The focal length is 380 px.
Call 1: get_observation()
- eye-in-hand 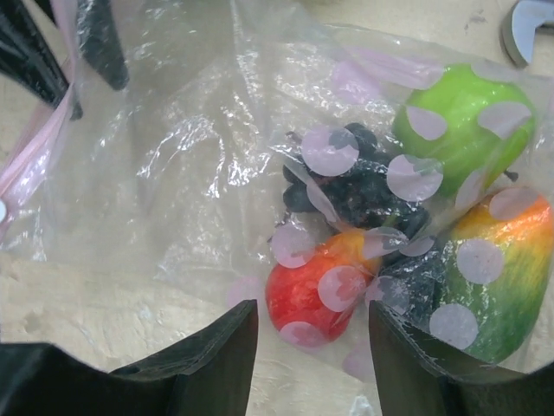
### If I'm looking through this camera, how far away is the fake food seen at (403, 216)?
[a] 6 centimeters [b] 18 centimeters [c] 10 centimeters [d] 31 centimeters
b

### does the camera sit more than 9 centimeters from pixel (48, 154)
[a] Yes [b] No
a

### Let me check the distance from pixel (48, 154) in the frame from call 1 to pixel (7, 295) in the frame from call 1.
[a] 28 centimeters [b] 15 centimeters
b

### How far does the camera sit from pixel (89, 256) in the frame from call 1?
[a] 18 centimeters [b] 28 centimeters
b

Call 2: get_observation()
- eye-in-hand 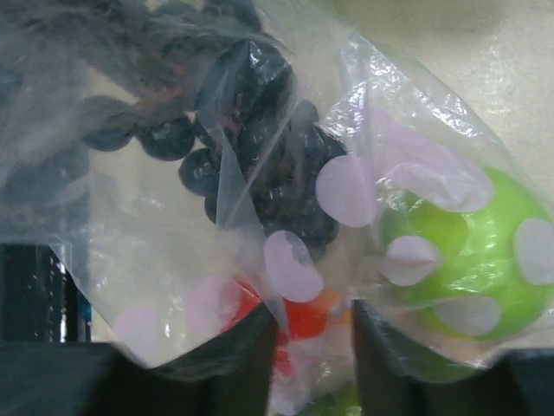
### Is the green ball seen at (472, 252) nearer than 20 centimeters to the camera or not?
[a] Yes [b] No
a

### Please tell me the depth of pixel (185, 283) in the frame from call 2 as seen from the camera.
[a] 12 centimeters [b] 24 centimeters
b

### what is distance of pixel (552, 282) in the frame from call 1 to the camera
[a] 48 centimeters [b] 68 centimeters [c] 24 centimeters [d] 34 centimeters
c

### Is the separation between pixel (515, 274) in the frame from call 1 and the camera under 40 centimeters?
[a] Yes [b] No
a

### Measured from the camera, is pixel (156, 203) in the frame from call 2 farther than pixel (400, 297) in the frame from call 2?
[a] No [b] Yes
b

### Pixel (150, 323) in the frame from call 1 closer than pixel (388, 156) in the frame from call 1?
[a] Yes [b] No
b

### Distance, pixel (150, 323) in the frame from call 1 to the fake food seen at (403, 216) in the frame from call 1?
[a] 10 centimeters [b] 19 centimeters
b

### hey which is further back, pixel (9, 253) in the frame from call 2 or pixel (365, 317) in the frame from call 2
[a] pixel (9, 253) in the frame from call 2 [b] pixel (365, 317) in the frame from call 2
a

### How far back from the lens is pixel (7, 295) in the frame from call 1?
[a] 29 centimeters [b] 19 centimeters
a

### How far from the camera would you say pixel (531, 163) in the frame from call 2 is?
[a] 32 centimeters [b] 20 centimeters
b

